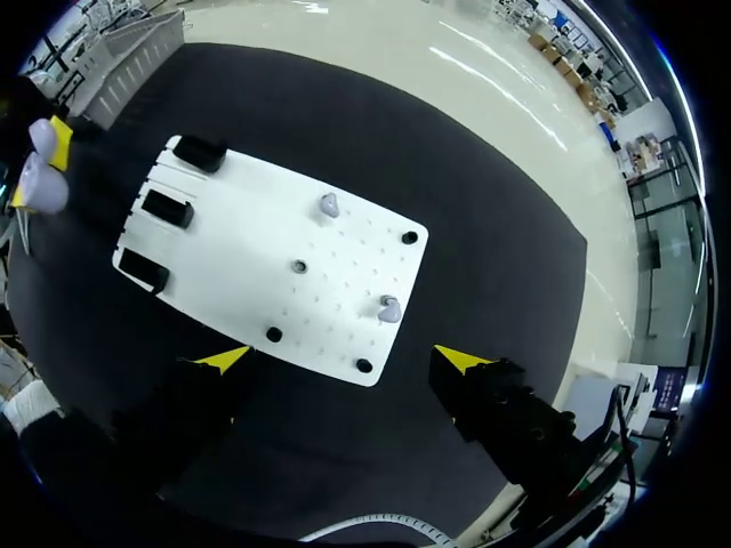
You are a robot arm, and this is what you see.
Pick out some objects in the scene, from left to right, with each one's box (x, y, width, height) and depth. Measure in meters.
white perforated board: [113, 137, 315, 249]; 0.193 m
black round cap: [266, 327, 16, 15]; 0.183 m
gray plastic knob: [320, 193, 20, 25]; 0.178 m
gray plastic knob: [378, 296, 24, 27]; 0.177 m

